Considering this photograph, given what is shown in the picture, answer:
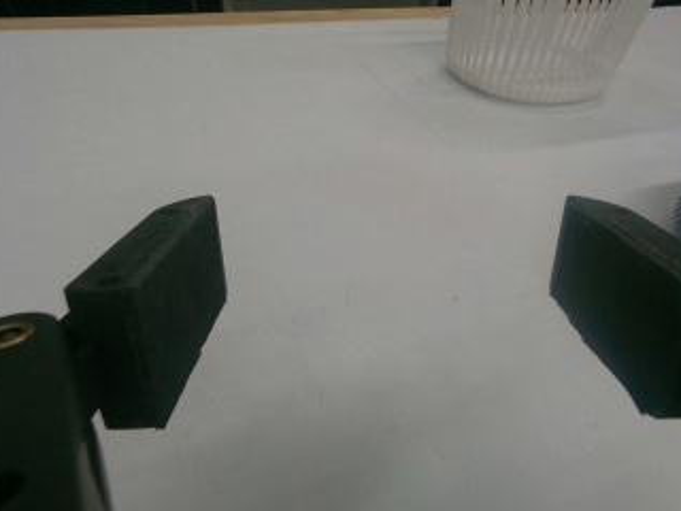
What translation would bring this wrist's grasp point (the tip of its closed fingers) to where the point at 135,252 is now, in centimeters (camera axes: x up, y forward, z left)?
(-0.4, -2.4, 4.7)

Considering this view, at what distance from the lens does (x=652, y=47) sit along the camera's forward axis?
441mm

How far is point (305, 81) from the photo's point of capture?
1.027ft

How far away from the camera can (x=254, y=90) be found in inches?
11.75

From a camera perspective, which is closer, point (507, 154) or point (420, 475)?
point (420, 475)

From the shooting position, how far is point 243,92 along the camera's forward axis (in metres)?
0.29

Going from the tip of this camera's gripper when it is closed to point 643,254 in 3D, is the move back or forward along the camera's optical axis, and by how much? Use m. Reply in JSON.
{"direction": "back", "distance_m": 0.031}

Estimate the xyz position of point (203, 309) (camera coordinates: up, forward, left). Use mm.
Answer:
(-11, 98, 28)

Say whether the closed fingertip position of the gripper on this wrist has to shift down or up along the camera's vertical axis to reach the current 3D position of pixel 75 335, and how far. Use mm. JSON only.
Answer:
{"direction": "down", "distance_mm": 17}

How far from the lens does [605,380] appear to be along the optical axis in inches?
6.09

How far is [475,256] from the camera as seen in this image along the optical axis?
0.643ft

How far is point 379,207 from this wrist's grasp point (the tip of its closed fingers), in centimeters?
11.1

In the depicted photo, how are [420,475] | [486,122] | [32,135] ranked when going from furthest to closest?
[486,122] → [32,135] → [420,475]

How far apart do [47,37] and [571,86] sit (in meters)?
0.37

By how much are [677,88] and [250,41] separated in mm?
352

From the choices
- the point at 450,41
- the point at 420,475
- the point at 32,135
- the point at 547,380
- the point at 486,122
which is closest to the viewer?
the point at 420,475

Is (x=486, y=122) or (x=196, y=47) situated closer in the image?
(x=486, y=122)

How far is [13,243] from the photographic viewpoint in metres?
0.18

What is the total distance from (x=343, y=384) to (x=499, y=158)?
17.2 cm

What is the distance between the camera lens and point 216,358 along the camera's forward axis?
0.497 ft

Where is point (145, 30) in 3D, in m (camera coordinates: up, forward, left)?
(0.172, 0.361, 0.149)

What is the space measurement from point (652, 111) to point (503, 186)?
18.2 centimetres

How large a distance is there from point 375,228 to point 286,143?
8.2 centimetres

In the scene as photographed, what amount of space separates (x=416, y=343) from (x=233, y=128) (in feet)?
0.55

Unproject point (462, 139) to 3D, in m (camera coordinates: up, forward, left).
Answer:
(0.069, 0.272, -0.073)

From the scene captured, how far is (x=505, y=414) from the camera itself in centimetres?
14.3

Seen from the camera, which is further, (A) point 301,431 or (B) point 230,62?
(B) point 230,62
